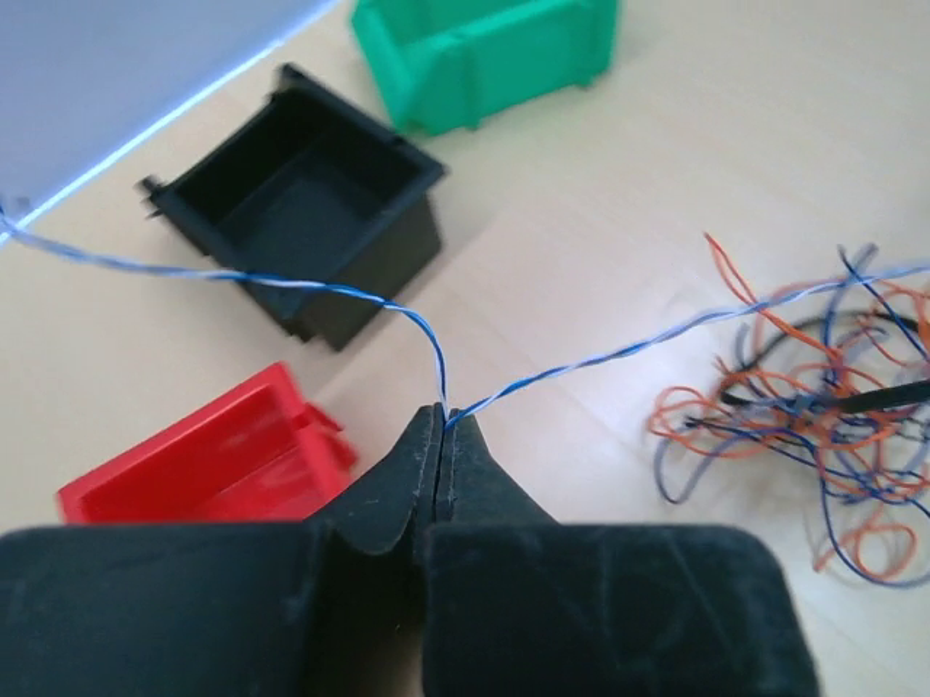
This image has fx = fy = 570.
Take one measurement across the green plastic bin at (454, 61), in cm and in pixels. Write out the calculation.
Real size ≈ 17.0 cm
Edges: (371, 66), (606, 66)
Size in pixels = 606 - 371 = 235 px
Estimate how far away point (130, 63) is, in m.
0.416
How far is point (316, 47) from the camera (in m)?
0.470
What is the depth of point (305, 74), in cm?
34.4
